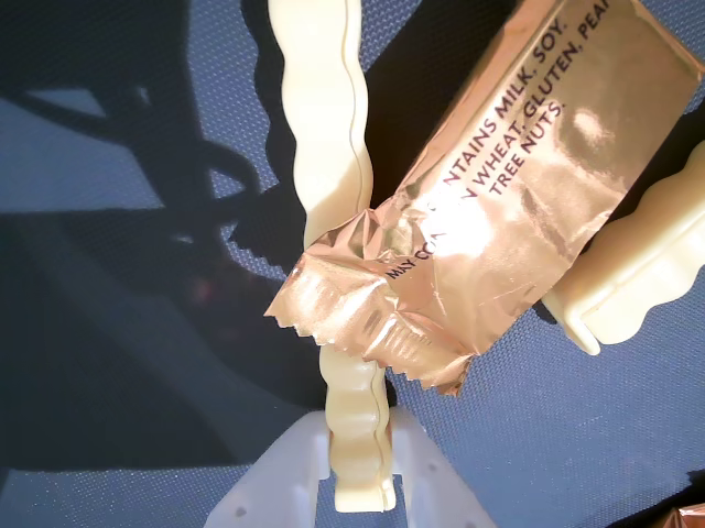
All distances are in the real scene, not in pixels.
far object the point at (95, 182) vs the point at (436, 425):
the point at (436, 425)
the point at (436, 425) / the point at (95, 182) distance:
123 mm
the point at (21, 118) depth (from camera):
91 mm
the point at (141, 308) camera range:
108 mm
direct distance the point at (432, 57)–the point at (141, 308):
98 mm
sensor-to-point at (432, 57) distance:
88 mm
